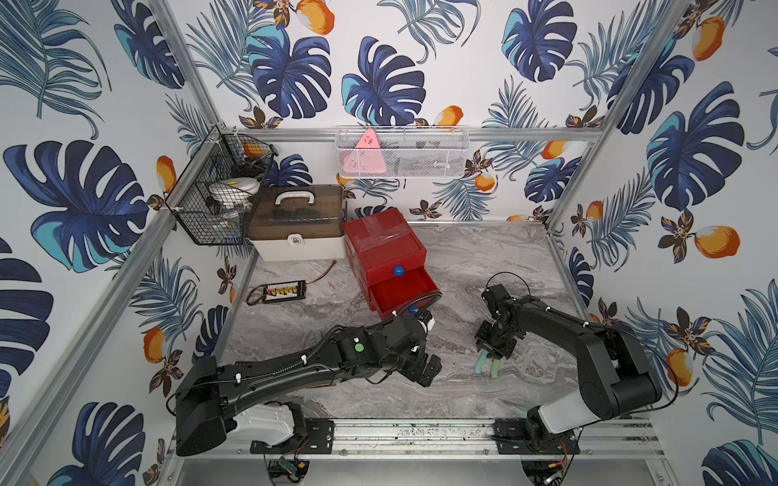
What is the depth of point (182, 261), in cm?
79.3
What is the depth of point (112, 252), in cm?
59.5
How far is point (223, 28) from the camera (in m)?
0.749
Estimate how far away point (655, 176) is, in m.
0.775
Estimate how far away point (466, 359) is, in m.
0.893
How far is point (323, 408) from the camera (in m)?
0.808
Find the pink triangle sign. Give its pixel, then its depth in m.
(369, 141), 0.901 m
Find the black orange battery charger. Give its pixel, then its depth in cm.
(284, 291), 101.2 cm
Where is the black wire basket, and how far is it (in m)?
(214, 203), 0.862 m
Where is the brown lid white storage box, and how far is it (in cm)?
(285, 223), 98.9 cm
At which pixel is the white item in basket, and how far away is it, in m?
(237, 193), 0.817 m
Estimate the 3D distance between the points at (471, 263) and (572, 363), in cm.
43.6
